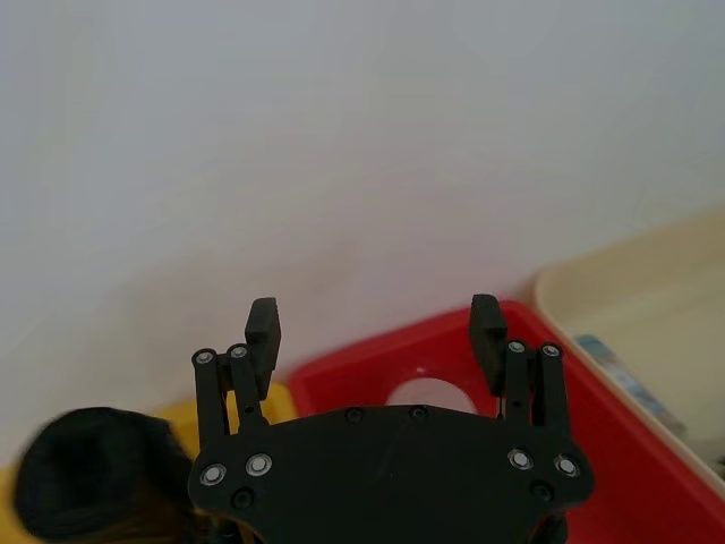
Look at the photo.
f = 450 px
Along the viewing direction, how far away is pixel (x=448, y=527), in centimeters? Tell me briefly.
Estimated at 10.9 centimeters.
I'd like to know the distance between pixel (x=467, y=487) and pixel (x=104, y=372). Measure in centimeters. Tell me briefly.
19.4 centimeters
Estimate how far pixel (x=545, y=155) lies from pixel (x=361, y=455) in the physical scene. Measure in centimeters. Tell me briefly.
Around 25.3 centimeters, point to point.
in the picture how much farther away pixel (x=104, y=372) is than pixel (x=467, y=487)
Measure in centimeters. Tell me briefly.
That's about 11.0 centimeters.
